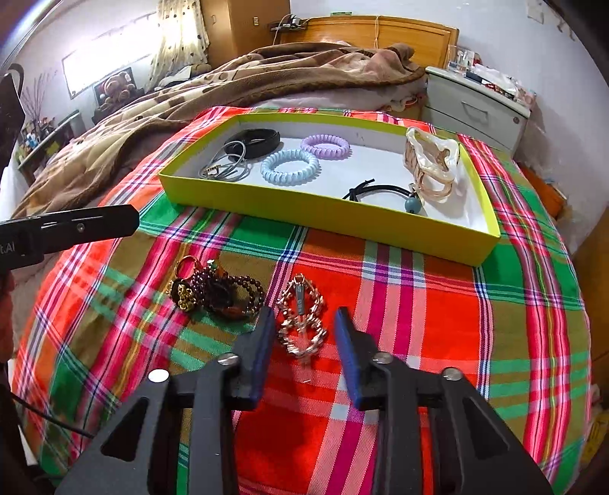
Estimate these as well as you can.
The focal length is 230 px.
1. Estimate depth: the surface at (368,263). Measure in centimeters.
About 15 centimeters.
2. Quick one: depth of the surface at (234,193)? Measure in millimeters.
I'd estimate 160 millimeters.
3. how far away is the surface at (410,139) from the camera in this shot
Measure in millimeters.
About 183 millimeters.
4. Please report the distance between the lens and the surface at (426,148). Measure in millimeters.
It's about 191 millimeters away.
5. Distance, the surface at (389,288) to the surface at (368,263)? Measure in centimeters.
I'd say 2 centimeters.
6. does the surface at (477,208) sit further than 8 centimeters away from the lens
Yes.
